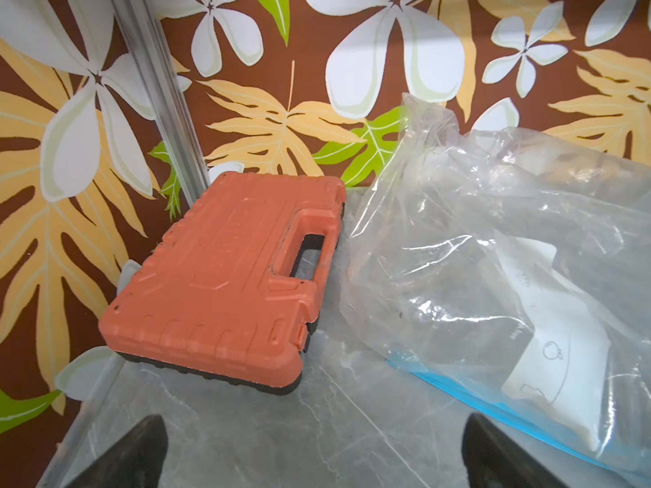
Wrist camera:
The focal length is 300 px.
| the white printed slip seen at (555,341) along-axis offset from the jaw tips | 7.0 cm |
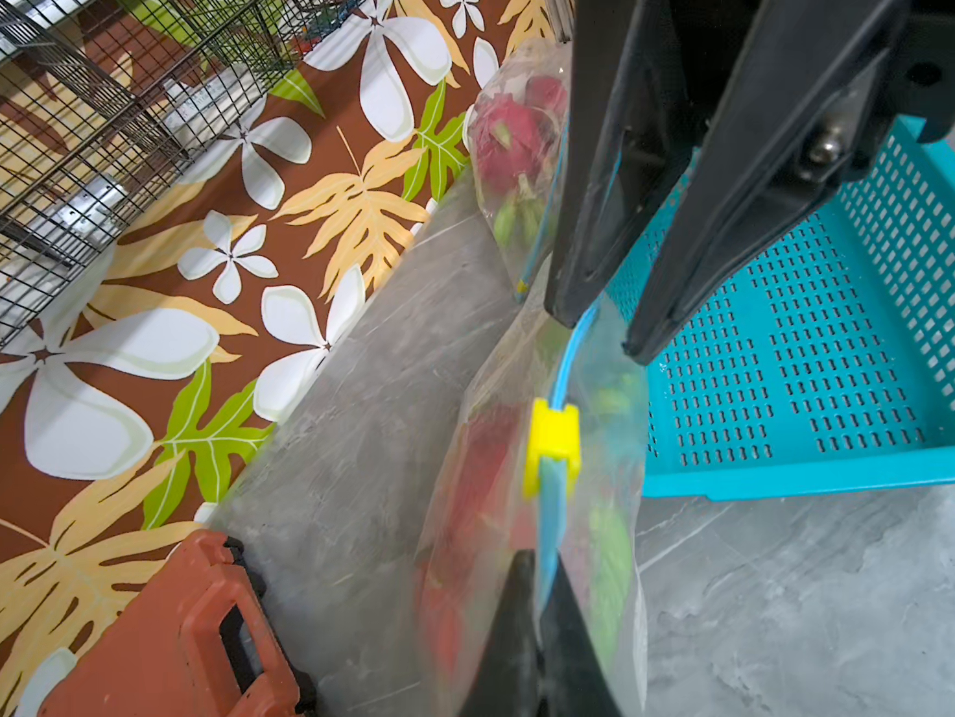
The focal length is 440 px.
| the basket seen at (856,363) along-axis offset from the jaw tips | 24.3 cm |
